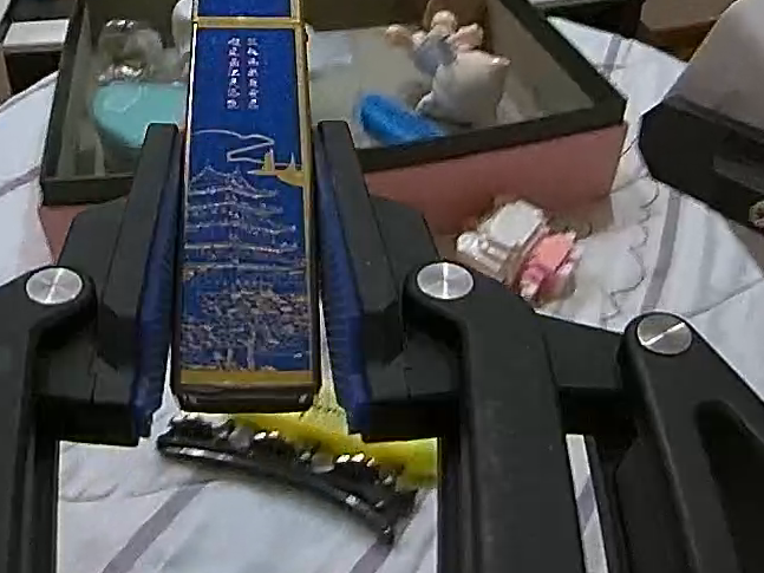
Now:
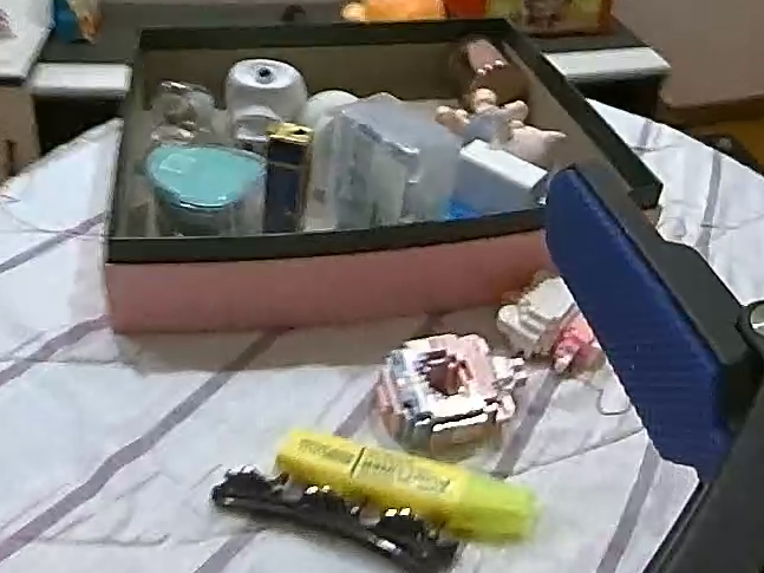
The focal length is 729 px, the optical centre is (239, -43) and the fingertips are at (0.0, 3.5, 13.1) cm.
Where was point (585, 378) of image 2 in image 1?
[554, 308]
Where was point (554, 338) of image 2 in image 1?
[517, 266]
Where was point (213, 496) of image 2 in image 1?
[158, 445]
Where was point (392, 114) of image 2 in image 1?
[339, 39]
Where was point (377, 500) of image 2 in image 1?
[328, 445]
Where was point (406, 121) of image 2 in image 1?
[352, 45]
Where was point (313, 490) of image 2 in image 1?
[261, 437]
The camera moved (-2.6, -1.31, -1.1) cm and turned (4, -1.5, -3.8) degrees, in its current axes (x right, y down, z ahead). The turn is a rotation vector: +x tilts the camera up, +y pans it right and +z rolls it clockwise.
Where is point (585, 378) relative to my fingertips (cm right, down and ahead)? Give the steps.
In image 1: (554, 308)
Lens distortion: too large to triangulate
Depth ≈ 26.5 cm
Right of the camera ≈ 15.8 cm
Down from the camera ≈ 19.3 cm
From the fingertips = (right, down, depth) - fingertips = (15.8, 19.3, 26.5) - (0.0, 3.5, 13.1) = (15.8, 15.8, 13.4) cm
Would closing now pinch that exact spot? no
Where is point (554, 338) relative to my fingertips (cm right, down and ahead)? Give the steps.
In image 1: (517, 266)
Lens distortion: too large to triangulate
Depth ≈ 27.9 cm
Right of the camera ≈ 14.5 cm
Down from the camera ≈ 17.5 cm
From the fingertips = (right, down, depth) - fingertips = (14.5, 17.5, 27.9) - (0.0, 3.5, 13.1) = (14.5, 14.0, 14.8) cm
Would closing now pinch that exact spot? no
